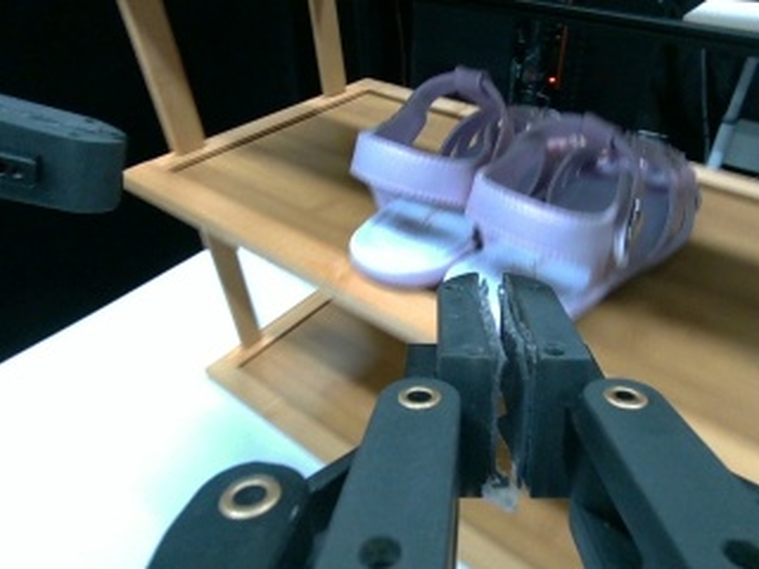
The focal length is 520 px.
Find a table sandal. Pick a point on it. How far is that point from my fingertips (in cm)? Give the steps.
Where the fingertips would meet: pixel (485, 314), depth ≈ 11.2 cm
Table sandal: pixel (413, 240), depth ≈ 23.2 cm
Forward = object depth - fingertip depth = 23.2 - 11.2 = 12.0 cm
Right of the fingertips ≈ -2.3 cm
Down from the fingertips ≈ -2.6 cm
Distance = √(forward² + right² + down²) = √(12.0² + (-2.3)² + (-2.6)²) = 12.5 cm
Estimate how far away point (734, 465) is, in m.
0.164
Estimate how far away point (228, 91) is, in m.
1.185
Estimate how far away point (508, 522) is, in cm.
33.5
